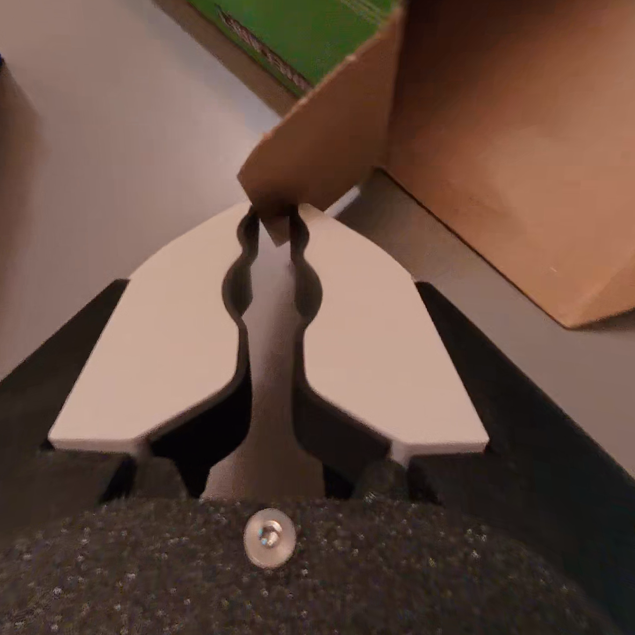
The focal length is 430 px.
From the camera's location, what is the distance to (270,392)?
0.172 metres

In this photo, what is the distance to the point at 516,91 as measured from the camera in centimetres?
17.3

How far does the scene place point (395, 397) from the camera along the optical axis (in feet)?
0.246

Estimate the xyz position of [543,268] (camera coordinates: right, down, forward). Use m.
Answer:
(0.082, -0.020, 0.167)

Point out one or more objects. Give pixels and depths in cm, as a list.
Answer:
- grey table (108,81): 19.0 cm

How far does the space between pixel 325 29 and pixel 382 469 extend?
0.387ft

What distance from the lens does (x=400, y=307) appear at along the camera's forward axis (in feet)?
0.299

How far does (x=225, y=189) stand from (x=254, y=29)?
0.216 feet

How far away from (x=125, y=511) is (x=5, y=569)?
13 mm

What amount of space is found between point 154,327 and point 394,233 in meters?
0.116

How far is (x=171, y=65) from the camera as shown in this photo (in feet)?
0.617

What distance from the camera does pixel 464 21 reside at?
0.579 ft

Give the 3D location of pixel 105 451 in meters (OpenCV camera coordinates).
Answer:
(-0.031, 0.018, 0.064)

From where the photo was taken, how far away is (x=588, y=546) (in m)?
0.062

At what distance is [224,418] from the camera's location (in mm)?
73
